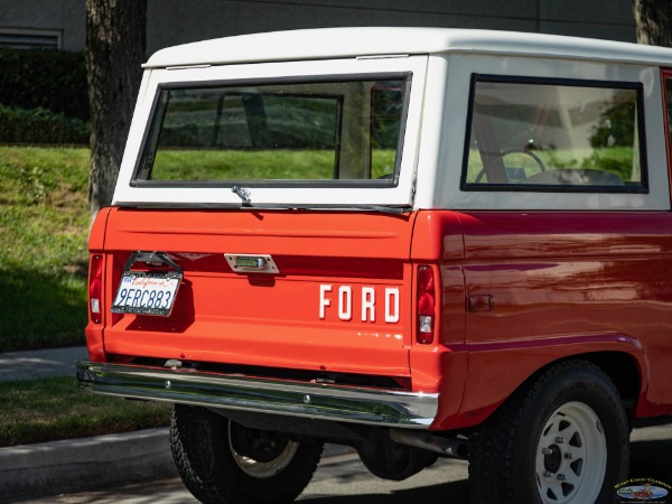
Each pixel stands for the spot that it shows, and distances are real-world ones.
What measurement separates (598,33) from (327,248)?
20085mm

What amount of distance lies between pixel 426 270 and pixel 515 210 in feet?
2.10

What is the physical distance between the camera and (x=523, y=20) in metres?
24.3

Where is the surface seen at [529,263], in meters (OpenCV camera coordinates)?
(0.81, 0.05, 5.68)

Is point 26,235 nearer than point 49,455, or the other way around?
point 49,455

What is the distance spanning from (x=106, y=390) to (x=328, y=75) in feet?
5.75

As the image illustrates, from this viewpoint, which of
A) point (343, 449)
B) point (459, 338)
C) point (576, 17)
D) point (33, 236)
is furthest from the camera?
point (576, 17)

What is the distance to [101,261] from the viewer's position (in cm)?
638

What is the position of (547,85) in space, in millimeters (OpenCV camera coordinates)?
(943, -743, 6027)

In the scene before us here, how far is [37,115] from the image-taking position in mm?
16672

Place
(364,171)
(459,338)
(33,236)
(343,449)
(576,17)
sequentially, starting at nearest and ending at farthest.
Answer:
(459,338) → (364,171) → (343,449) → (33,236) → (576,17)

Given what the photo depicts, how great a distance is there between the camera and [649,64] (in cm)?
636

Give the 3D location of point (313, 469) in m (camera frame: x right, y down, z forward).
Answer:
(-0.12, 1.12, 6.96)

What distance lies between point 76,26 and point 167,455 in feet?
43.0

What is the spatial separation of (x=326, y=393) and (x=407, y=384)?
34 centimetres

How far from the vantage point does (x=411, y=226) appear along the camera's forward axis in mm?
5402

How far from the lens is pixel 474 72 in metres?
5.70

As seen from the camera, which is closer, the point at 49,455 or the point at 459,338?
the point at 459,338

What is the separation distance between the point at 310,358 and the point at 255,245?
56 cm

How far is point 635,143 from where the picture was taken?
6.40 metres

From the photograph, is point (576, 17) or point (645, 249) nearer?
point (645, 249)

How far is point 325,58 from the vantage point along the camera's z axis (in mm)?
6000

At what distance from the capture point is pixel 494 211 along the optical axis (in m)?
5.69
